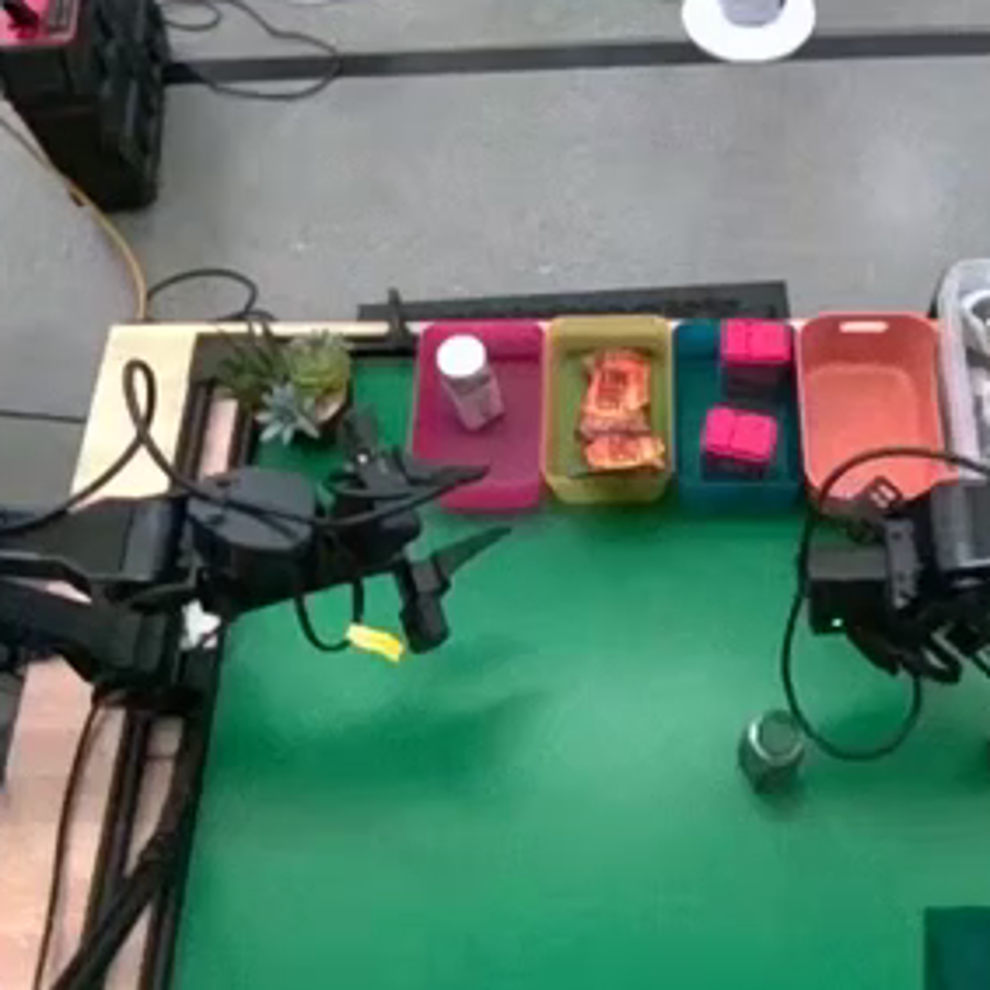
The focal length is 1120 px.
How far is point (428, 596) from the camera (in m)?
0.784
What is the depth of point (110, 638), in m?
0.891
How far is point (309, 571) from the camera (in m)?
0.773
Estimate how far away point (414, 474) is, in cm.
80.7
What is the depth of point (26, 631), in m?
0.849
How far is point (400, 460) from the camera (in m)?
0.820
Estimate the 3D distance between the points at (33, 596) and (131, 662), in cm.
8.9
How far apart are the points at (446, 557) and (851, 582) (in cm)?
28.9
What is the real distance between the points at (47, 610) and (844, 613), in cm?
61.2
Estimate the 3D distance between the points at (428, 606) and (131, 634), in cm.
29.0
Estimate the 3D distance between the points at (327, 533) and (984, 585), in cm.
44.4
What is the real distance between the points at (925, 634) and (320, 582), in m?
0.454
